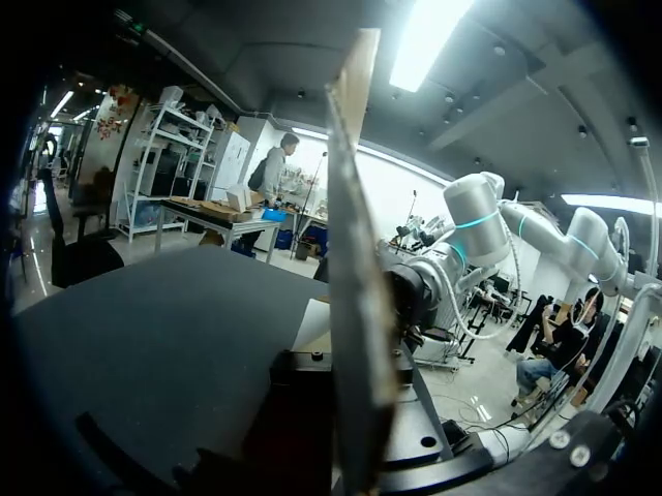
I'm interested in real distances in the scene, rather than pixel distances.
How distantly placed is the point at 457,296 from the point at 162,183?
3.575 m

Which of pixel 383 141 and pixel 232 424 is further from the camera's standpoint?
pixel 383 141

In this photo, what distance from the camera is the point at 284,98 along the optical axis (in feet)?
12.224

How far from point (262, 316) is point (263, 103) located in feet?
16.240

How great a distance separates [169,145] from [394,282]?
3.353m

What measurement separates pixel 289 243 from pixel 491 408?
3.962 m

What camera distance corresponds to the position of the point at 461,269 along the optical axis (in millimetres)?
412

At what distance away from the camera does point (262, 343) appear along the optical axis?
1.092 ft

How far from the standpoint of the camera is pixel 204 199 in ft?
9.864

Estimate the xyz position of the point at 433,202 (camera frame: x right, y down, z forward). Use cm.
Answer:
(215.2, -124.4, 460.6)

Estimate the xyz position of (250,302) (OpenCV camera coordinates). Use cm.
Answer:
(-20.0, 10.4, 45.0)

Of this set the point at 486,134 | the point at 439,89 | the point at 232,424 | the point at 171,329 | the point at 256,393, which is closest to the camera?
the point at 232,424

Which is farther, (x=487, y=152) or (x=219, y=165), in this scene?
(x=487, y=152)

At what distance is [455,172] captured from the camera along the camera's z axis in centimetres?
437.6

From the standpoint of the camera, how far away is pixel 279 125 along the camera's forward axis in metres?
4.013

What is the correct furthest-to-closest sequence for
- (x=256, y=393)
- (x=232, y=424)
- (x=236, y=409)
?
(x=256, y=393), (x=236, y=409), (x=232, y=424)

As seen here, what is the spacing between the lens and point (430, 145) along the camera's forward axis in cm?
376.0

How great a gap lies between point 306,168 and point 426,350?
4.186m

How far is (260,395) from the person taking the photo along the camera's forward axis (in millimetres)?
226

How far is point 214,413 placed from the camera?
0.166 meters

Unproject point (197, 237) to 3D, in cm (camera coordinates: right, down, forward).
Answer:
(-218.6, -28.5, 279.4)

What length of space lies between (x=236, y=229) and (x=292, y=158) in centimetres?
371.9

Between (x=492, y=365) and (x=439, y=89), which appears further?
(x=439, y=89)
